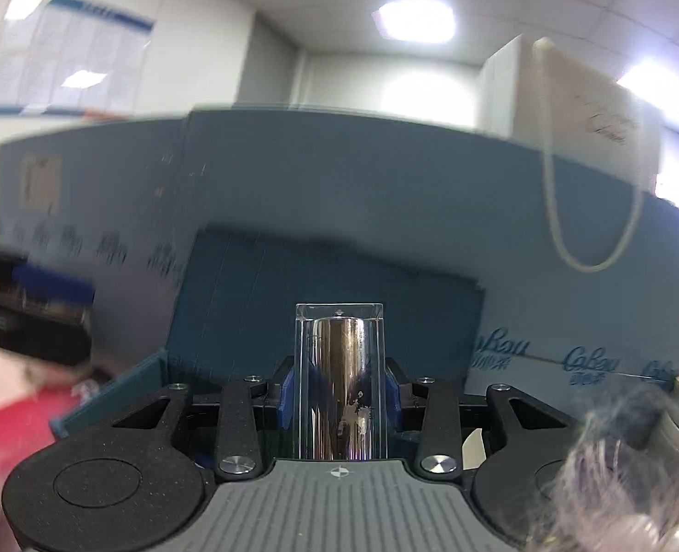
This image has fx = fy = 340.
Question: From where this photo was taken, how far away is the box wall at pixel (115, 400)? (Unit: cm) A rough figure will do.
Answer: 17 centimetres

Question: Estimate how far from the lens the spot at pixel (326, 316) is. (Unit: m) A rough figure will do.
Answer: 0.13 metres

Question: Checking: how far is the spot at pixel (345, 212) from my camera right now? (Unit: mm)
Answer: 214 millimetres

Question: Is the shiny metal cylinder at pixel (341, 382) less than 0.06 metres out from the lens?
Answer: no

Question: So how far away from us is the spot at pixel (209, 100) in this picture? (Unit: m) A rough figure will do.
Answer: 2.53 metres

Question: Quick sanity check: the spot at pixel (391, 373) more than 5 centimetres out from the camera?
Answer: yes

